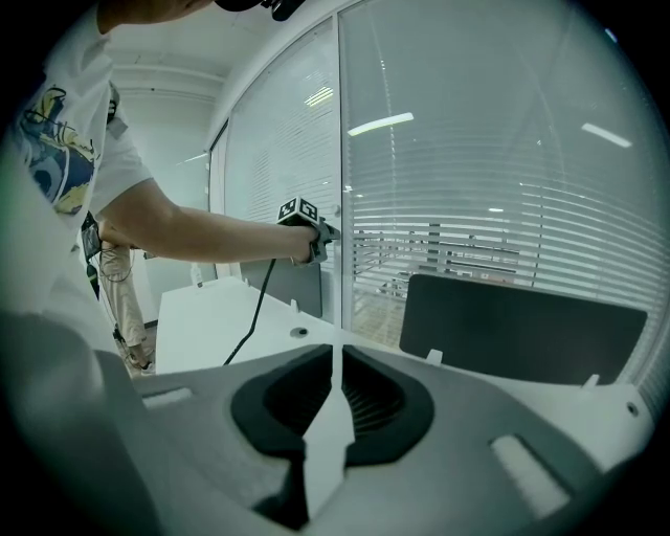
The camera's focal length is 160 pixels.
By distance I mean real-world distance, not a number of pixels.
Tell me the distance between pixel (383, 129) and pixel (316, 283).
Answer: Roughly 55.3 cm in a straight line.
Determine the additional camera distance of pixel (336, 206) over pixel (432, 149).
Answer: I'd say 17.2 cm.
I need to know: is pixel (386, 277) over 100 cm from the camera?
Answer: no
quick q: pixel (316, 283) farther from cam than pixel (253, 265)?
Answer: no
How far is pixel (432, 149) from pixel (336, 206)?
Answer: Close to 31.5 cm.
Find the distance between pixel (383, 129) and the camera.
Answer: 36.4 cm from the camera.
